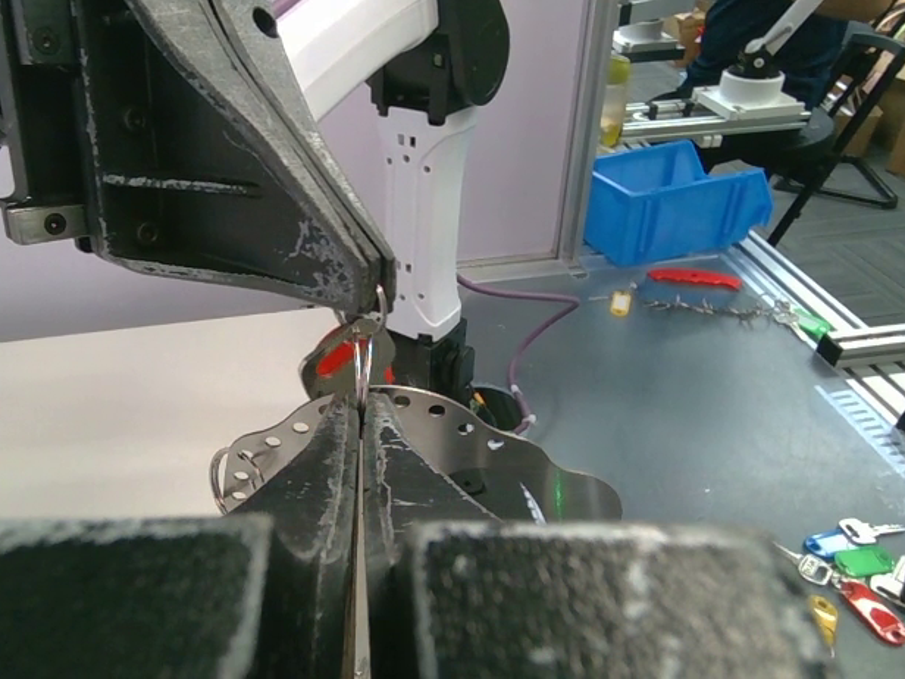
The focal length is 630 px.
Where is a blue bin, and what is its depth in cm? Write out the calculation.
Position in the image: (670, 212)
Endpoints: (588, 215), (767, 183)
Apparent size = √((767 - 588)² + (215 - 183)²) = 182 px
Actual size ≈ 23.8 cm
Depth = focal length × actual size / apparent size = 630 × 23.8 / 182 = 82.4 cm
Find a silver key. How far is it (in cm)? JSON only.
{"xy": [861, 532], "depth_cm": 53.1}
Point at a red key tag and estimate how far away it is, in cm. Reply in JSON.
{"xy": [866, 604], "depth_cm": 48.3}
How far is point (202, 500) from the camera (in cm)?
61.7
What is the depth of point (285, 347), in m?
0.80
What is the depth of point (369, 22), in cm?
35.1
